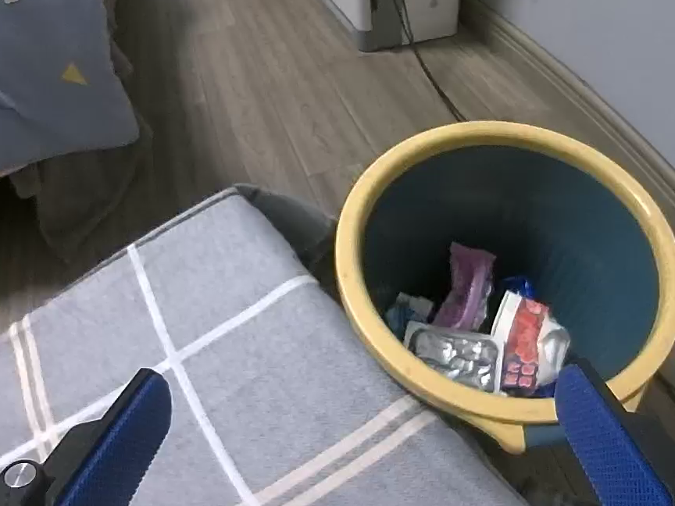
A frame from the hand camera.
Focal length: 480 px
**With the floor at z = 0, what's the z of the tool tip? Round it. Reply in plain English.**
The drop is 16 inches.

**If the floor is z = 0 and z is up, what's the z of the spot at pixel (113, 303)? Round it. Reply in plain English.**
Its height is 9 inches.

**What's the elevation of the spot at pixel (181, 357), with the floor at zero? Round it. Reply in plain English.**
It's 9 inches up.

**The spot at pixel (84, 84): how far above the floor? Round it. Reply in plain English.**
Its height is 10 inches.

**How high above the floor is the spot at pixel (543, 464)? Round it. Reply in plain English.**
It's 0 inches up.

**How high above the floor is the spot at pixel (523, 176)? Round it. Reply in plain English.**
Its height is 9 inches.

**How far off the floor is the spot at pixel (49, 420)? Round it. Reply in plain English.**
It's 9 inches up.

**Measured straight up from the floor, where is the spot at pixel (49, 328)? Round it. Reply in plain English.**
Its height is 9 inches.

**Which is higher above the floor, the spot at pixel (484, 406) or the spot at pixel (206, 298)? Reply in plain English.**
It's the spot at pixel (484, 406).

